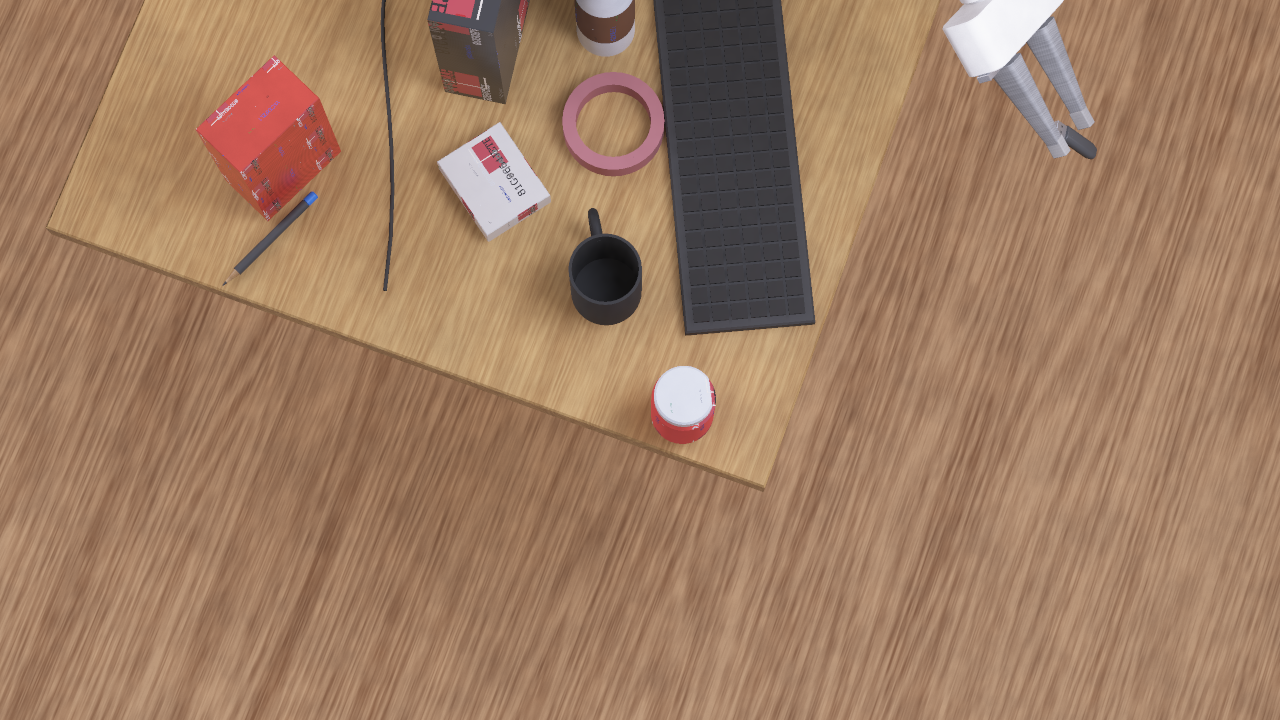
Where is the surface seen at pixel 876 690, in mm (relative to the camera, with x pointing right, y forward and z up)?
(299, 3049, -418)

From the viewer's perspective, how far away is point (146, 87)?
246.2 centimetres

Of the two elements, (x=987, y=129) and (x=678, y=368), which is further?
(x=987, y=129)

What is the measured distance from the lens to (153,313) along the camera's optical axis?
10.331 ft

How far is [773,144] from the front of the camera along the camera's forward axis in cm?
243.3

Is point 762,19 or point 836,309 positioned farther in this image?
point 836,309

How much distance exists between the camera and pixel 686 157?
243.3 centimetres

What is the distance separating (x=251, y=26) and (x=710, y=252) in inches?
20.81

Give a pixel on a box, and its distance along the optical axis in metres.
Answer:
(494, 181), 2.415 metres

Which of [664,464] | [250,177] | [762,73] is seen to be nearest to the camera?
[250,177]

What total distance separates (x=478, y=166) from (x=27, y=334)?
3.207 ft

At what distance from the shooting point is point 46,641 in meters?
3.060

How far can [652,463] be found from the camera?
310.9 centimetres

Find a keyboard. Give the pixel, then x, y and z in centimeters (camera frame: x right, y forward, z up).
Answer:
[733,165], at (9.4, 243.2, 19.6)

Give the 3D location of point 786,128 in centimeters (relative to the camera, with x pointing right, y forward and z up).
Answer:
(14.8, 244.0, 23.4)

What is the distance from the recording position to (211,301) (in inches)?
124.10

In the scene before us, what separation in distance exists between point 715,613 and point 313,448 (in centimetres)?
55.9

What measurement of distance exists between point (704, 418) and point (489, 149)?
361 mm

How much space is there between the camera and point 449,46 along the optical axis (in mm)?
2315
